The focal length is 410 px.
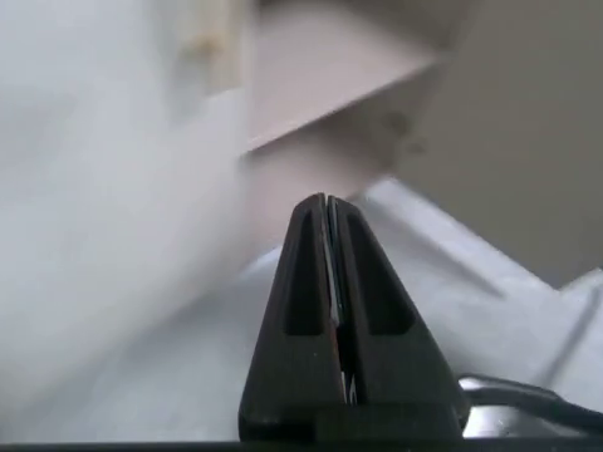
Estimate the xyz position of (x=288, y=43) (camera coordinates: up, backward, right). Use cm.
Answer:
(25.1, -56.4, -1.8)

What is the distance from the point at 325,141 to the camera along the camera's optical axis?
843 mm

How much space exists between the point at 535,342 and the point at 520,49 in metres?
0.623

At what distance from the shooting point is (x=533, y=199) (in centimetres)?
66.4

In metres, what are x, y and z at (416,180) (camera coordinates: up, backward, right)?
(0.092, -0.831, 0.232)

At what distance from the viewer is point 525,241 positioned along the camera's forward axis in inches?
28.91

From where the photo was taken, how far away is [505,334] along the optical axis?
867mm

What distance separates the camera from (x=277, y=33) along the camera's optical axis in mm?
570

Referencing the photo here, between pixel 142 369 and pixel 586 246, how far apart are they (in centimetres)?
76.5

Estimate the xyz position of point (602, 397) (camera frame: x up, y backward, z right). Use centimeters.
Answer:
(-35.5, -83.7, 62.2)

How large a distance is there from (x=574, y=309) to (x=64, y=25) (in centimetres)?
108.1

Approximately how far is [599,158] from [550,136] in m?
0.068

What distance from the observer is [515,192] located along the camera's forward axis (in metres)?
0.683

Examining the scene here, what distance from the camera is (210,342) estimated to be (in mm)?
749

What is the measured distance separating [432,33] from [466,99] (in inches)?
4.53

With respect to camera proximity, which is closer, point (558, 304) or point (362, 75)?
point (362, 75)

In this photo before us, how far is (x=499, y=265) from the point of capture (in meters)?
0.944

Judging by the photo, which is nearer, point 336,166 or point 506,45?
point 506,45

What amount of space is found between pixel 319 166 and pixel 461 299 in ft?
1.396

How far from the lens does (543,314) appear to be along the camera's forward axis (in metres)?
0.907
